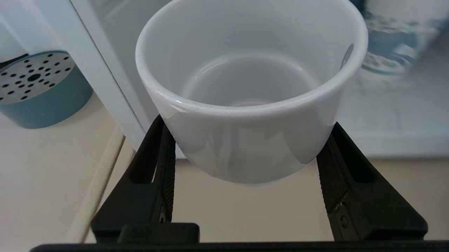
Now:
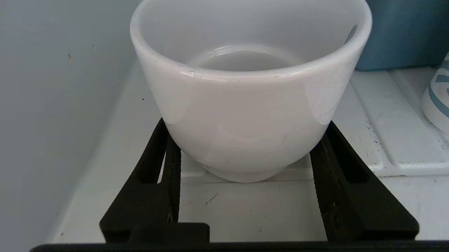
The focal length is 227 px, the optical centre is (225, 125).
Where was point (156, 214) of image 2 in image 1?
on the gripper
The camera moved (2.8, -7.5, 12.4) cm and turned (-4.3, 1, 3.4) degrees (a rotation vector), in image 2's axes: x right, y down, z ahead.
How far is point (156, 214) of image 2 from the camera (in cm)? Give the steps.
Match in image 1: it moves with the camera, so can't triangulate
Depth by eye ≈ 6.5 cm
